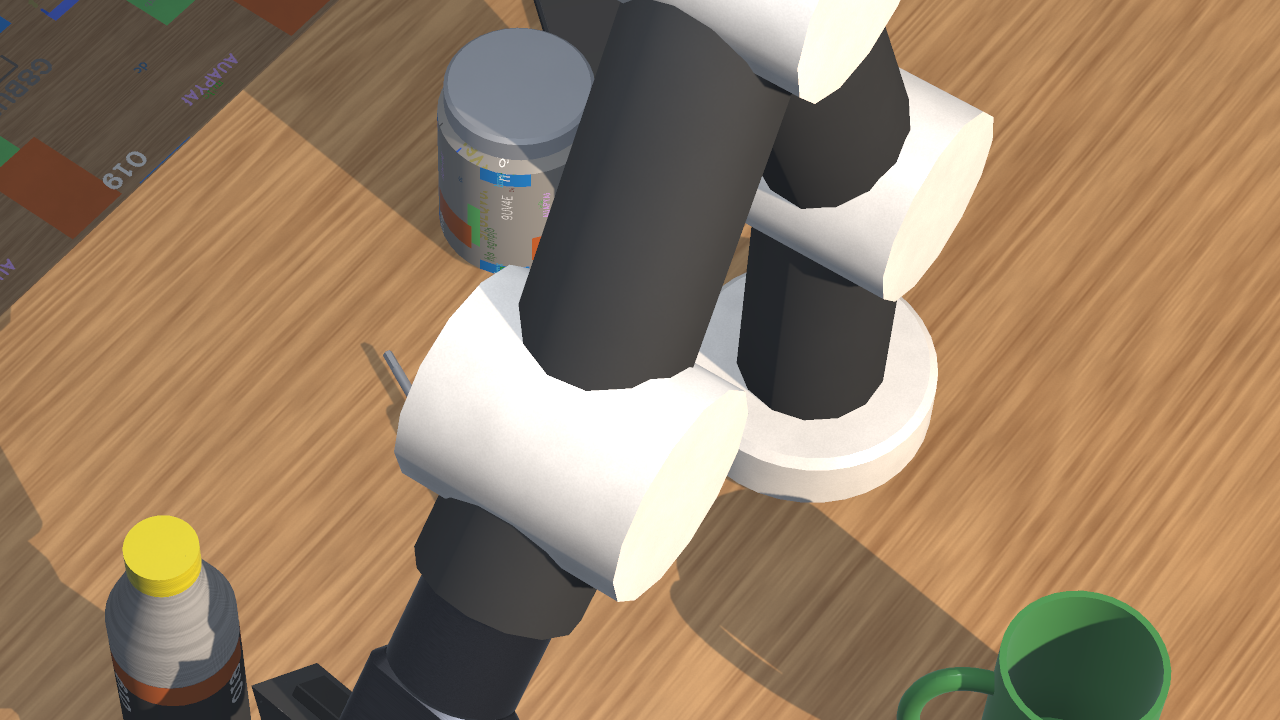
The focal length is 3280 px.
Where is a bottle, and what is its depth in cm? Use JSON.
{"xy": [174, 630], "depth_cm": 130.6}
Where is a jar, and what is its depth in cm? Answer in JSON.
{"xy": [506, 141], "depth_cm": 148.8}
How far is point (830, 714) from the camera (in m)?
1.443
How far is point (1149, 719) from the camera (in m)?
1.325
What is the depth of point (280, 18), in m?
2.627
